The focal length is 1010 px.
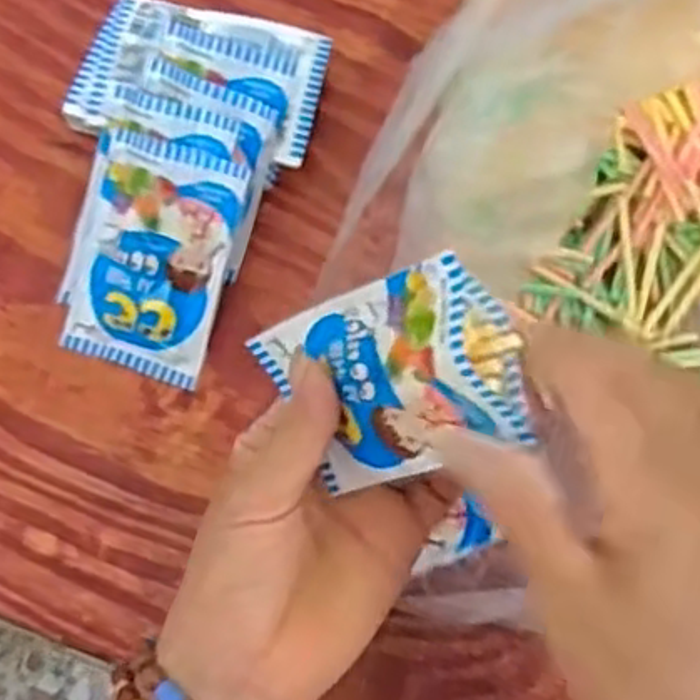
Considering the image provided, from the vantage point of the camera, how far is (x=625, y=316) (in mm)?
455

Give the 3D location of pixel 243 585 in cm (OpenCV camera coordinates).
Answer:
(-3.6, 7.8, 34.4)

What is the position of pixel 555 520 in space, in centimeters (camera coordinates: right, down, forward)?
(5.7, 4.7, 28.7)

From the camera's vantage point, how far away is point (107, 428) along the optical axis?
1.479ft

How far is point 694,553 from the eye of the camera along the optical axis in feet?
0.889

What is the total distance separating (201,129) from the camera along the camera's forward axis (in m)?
0.433

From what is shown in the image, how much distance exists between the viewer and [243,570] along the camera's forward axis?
0.345m

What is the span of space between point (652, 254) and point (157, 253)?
22.0cm

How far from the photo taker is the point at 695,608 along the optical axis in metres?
0.274

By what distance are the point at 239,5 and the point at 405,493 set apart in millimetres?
266

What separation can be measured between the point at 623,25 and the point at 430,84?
76 mm

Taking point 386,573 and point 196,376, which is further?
point 196,376

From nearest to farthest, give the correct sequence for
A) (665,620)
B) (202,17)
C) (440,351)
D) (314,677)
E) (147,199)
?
(665,620) → (440,351) → (314,677) → (147,199) → (202,17)

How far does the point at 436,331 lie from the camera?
29.9cm

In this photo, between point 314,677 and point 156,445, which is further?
point 156,445

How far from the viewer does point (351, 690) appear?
0.434 m

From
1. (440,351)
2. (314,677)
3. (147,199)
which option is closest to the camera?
(440,351)

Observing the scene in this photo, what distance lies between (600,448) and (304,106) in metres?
0.241

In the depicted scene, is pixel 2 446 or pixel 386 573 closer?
pixel 386 573

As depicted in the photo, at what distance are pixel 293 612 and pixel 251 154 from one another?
198 mm

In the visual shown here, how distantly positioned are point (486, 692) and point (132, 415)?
0.190m

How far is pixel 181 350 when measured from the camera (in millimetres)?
450

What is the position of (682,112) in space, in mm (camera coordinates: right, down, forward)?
(145, -104, 438)
